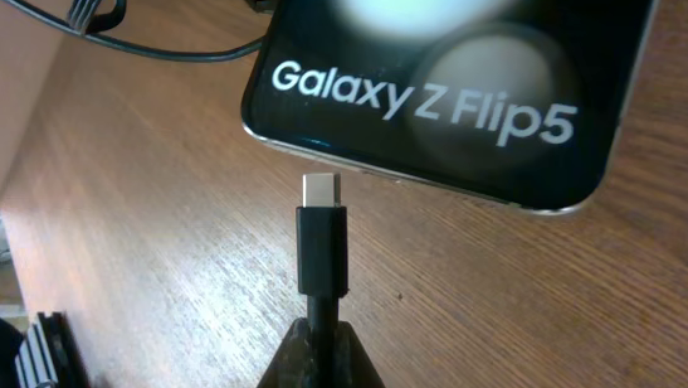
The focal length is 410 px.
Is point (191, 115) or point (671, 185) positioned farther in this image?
point (191, 115)

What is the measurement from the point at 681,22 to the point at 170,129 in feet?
1.099

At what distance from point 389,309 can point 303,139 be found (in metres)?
0.131

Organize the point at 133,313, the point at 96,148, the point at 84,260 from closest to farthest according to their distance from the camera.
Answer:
1. the point at 133,313
2. the point at 84,260
3. the point at 96,148

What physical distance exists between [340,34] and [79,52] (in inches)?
22.94

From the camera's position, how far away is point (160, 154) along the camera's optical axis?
0.347 m

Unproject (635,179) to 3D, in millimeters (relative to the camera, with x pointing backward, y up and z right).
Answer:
(-150, 5, 105)

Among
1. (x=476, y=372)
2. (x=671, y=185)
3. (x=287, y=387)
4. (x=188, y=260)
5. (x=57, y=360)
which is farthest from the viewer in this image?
(x=57, y=360)

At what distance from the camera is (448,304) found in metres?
0.179

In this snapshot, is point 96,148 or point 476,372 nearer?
point 476,372

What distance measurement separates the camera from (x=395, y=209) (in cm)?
20.3

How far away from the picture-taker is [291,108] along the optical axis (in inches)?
3.43

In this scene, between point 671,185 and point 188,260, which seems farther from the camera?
point 188,260

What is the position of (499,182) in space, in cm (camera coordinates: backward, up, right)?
(-7.0, 0.2, 2.6)

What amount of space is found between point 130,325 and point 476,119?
1.102ft

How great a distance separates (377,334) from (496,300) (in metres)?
0.058

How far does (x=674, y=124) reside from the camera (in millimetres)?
147

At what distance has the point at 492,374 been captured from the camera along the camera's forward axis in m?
0.163

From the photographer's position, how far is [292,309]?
22.8cm

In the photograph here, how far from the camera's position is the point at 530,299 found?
0.161m

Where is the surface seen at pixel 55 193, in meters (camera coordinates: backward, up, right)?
(-0.473, 0.001, -0.346)

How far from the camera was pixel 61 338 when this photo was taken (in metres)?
0.373

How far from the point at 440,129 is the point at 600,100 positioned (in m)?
0.025
